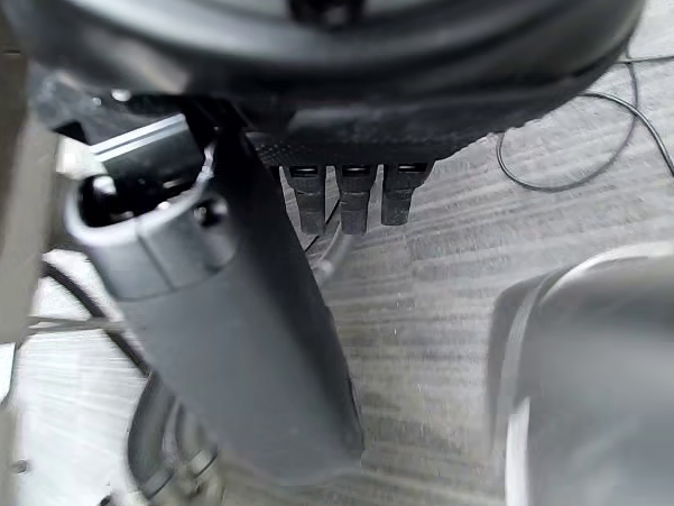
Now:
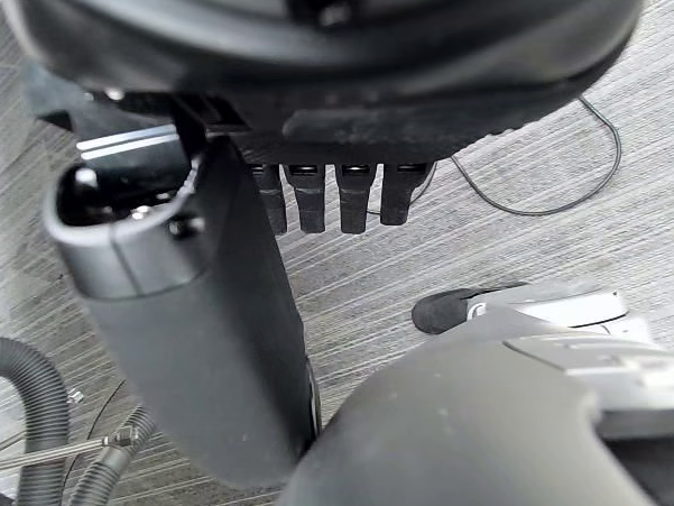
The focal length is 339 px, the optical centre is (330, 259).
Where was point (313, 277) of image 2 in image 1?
[438, 244]
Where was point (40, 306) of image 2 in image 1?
hidden
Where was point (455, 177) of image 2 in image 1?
[650, 161]
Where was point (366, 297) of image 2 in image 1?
[492, 277]
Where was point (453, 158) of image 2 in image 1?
[654, 137]
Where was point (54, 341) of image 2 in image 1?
hidden
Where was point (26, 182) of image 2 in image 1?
hidden
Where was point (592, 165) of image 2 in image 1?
out of view
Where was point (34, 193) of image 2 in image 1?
hidden
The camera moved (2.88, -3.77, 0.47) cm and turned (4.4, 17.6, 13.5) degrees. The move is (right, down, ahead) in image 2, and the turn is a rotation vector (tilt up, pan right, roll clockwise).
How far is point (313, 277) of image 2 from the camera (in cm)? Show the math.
In image 1: (438, 244)
Lens distortion: small
Without the rotation = (438, 244) rotated by (-4.4, -17.6, -13.5) degrees = (328, 258)
Parallax in y = 258 - 277 = -19 px
Pixels from centre = 258 - 259 = -1 px
Depth = (focal length * move down - pixels from centre * move ahead) / parallax = (339 * (-3.77) - (-1) * 0.47) / (-19) = (-1278.03 - (-0.47)) / (-19) = -1277.56 / (-19) = 67.2 cm
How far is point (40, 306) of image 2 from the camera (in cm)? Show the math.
In image 1: hidden, so can't triangulate
Depth by eye ~ 96.6 cm
